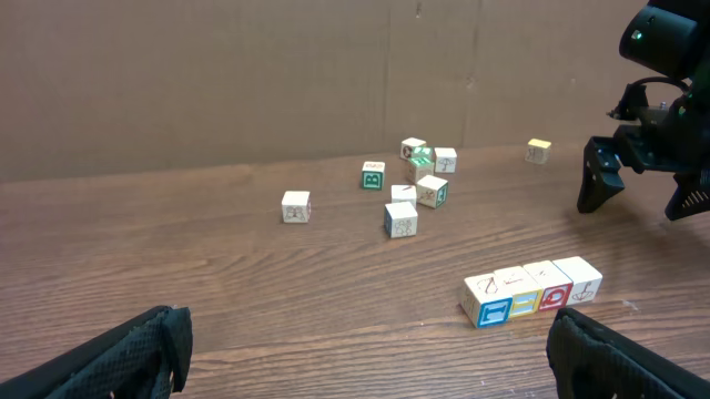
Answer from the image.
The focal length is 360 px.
### check: width of the pale wooden cube at column 296, row 198 < 2 centimeters? True or false?
False.

